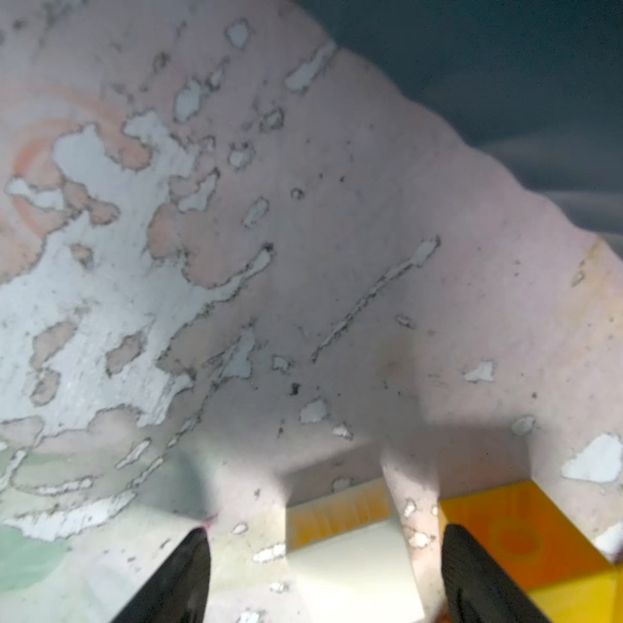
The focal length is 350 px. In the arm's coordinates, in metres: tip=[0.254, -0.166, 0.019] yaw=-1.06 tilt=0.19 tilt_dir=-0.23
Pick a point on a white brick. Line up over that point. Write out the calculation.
White brick: pixel (352, 572)
Where the gripper would land: (322, 541)
Gap right in the picture ≈ 0.008 m
Gap up in the picture ≈ -0.009 m
Picture right, in the arm's axes = (cos(yaw), sin(yaw)) = (cos(-1.06), sin(-1.06)) = (0.489, -0.872)
Picture up, in the arm's axes = (-sin(yaw), cos(yaw)) = (0.872, 0.489)
Move = gap right × picture right + gap up × picture up = 0.008 × (0.489, -0.872) + (-0.009) × (0.872, 0.489) = (-0.004, -0.011) m
New position = tip + move = (0.254, -0.166) + (-0.004, -0.011) = (0.250, -0.177) m
Length of the move = √((-0.004)² + (-0.011)²) = 0.012 m
Lined up before the move (within 0.02 m)? 0.012 < 0.02, so yes
